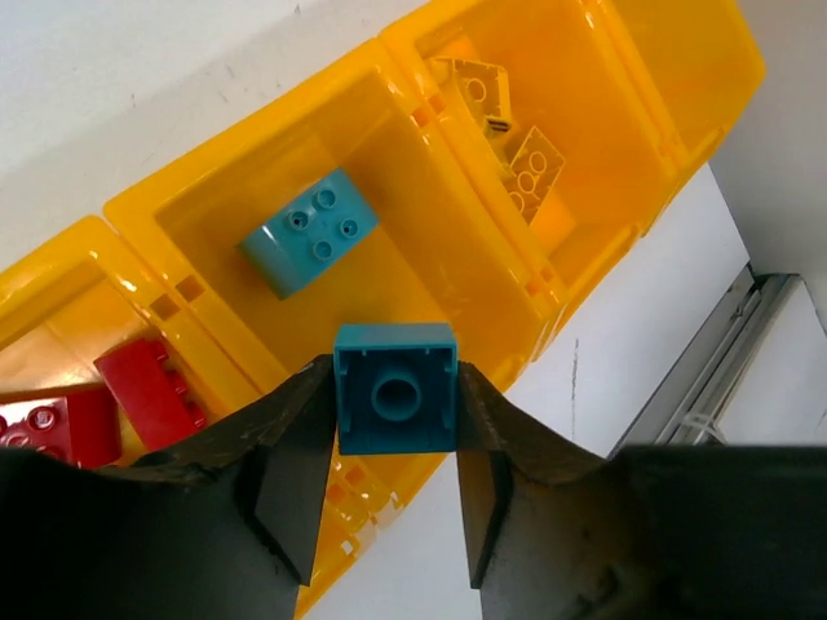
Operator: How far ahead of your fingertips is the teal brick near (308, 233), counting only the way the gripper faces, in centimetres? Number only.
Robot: 8.3
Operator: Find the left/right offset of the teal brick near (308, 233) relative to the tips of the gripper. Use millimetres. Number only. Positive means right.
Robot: -40
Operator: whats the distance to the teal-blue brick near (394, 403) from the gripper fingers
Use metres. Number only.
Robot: 0.014
